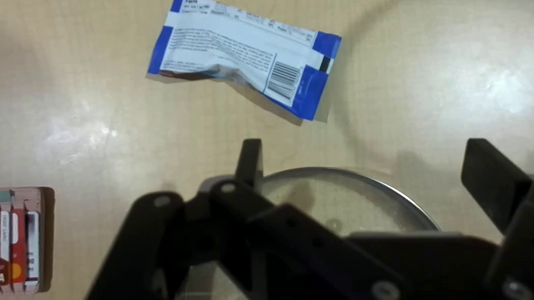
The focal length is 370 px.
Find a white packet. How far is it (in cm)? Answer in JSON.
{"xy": [232, 46], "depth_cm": 28.1}
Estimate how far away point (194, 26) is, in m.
0.286
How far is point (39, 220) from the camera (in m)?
0.286
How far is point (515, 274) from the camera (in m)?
0.074
